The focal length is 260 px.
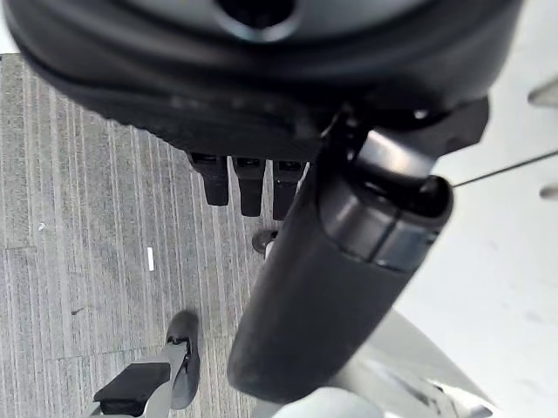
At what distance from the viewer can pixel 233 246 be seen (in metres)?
0.626

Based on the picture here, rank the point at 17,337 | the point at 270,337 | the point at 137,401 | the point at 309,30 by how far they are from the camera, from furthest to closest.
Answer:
the point at 17,337 → the point at 137,401 → the point at 270,337 → the point at 309,30

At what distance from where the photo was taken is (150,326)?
592 mm

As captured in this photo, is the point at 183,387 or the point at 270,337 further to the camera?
the point at 183,387

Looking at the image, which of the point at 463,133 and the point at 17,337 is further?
the point at 17,337

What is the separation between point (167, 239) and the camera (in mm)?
604

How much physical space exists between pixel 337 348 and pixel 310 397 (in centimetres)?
4.6

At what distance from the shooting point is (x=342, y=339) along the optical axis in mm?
71

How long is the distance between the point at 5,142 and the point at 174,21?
2.639 ft

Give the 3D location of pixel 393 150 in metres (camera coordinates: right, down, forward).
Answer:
(0.020, -0.014, 0.053)

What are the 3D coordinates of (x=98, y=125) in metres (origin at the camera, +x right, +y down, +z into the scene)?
(-0.432, -0.211, 0.593)

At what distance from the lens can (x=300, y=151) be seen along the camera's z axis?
7.2cm

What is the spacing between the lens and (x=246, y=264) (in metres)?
0.628

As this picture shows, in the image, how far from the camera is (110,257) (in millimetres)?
586

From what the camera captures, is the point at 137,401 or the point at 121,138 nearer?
the point at 137,401

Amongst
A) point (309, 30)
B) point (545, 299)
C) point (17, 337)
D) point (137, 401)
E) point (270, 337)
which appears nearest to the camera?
point (309, 30)

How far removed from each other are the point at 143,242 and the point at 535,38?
2.212 ft

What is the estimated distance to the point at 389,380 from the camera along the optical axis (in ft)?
0.374

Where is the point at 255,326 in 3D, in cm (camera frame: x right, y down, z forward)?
(-1.1, 3.2, 7.8)

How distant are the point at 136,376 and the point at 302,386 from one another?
404 millimetres

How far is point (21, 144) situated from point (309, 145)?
2.582ft

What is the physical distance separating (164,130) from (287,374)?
8.1 cm

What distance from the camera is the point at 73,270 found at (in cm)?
57.4
